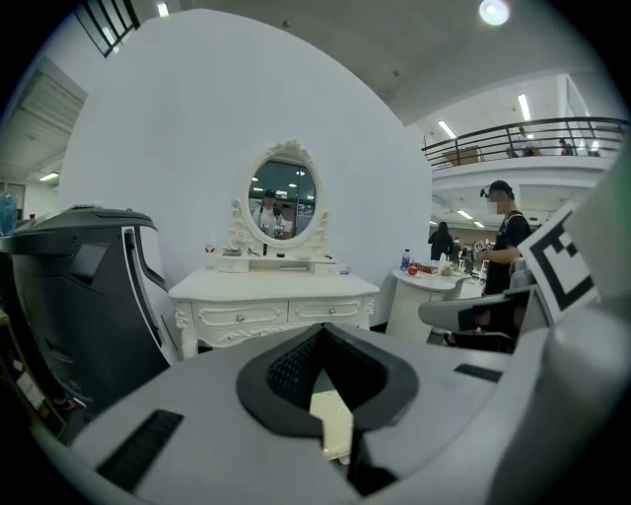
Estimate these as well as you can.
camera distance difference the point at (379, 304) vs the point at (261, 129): 60.0 centimetres
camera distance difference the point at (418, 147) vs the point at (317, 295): 72.5 centimetres
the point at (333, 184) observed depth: 105.3 centimetres
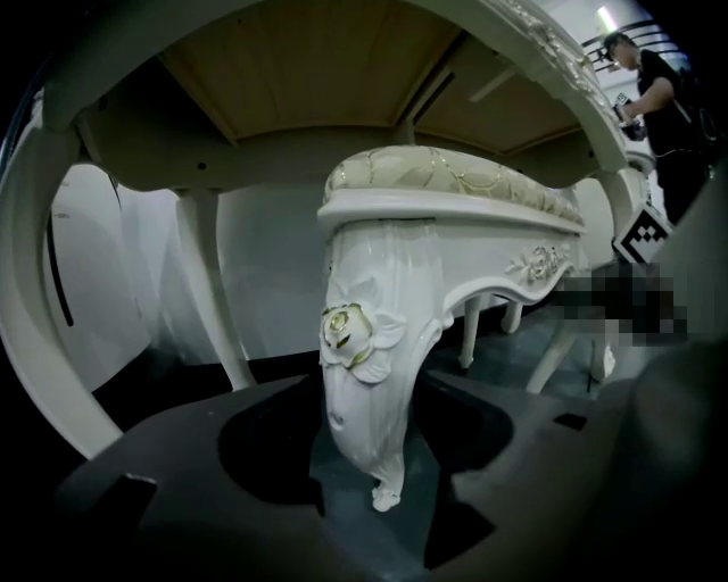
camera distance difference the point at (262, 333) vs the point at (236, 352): 6.1 centimetres
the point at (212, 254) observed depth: 30.5 centimetres
